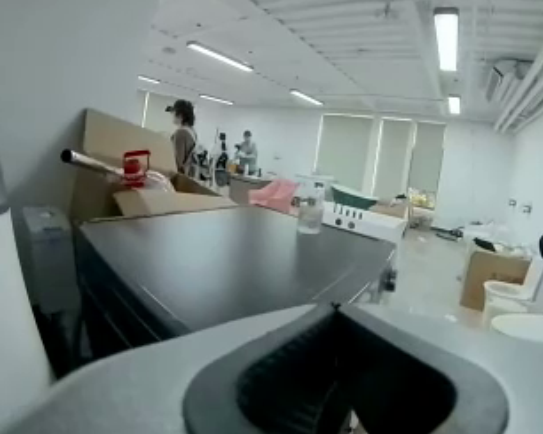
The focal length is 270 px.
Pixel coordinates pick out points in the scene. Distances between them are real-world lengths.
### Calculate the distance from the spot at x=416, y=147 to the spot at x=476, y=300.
3.15m.

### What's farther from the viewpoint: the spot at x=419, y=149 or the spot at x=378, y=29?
The spot at x=419, y=149.

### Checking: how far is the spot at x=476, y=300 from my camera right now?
2.32m.

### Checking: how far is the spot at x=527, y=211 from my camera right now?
2.69m.

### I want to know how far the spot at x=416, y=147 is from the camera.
4.43m.

